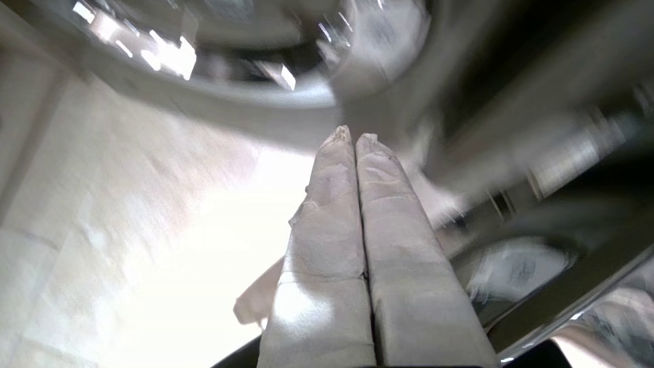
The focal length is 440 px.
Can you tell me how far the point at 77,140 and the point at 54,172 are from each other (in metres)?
0.087

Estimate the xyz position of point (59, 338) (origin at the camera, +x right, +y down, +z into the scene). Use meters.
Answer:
(-0.571, 0.330, 0.917)

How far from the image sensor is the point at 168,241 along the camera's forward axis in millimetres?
928

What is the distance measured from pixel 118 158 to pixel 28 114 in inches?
9.16

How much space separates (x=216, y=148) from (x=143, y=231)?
239 millimetres

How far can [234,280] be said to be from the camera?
0.920 metres

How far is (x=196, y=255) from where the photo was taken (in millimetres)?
925

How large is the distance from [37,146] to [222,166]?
418mm

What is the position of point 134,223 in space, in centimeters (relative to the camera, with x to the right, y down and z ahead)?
(-41.8, 8.4, 93.2)

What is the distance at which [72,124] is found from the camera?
3.117ft

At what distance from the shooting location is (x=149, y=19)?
1.808ft

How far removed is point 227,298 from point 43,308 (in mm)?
398

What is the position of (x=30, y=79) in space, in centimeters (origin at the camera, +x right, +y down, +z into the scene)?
(-66.9, -23.5, 95.8)

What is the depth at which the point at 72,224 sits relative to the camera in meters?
0.934

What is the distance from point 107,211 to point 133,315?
8.98 inches

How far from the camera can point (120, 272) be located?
92.5 centimetres

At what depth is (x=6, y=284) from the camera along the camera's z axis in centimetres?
92.6

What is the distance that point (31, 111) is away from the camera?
0.954m
